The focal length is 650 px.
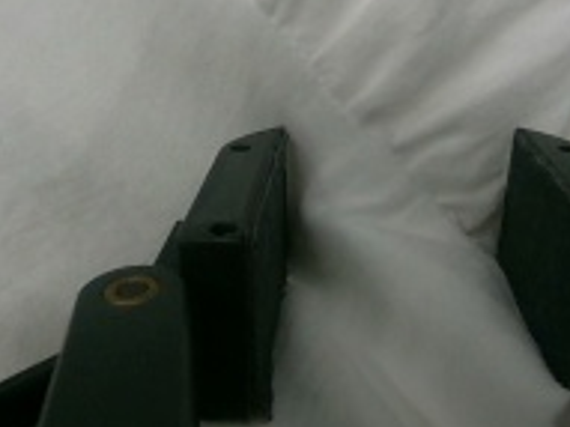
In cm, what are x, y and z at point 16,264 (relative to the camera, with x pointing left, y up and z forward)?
(5.2, -1.0, 13.1)

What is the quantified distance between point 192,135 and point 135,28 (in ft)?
0.10

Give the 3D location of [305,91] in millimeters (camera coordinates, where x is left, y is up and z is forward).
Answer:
(-4, 25, 131)

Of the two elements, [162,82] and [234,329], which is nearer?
[234,329]

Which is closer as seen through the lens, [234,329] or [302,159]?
[234,329]

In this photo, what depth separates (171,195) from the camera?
0.438ft

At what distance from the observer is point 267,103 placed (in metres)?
0.13

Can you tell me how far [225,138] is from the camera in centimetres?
13.4

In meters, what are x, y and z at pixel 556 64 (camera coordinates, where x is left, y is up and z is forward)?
(-0.052, 0.028, 0.118)

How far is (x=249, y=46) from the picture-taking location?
0.448 feet

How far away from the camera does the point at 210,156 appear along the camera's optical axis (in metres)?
0.13

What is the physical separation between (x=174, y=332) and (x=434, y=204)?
0.228 feet

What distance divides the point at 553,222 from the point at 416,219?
37mm

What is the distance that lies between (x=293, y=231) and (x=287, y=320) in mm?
18

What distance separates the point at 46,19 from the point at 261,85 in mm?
55

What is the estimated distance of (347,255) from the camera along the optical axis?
0.378 feet

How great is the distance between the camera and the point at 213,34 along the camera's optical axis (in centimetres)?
14.0

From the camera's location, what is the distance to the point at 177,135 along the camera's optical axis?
0.14 m

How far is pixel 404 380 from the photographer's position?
103 mm

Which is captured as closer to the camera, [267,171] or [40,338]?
[267,171]
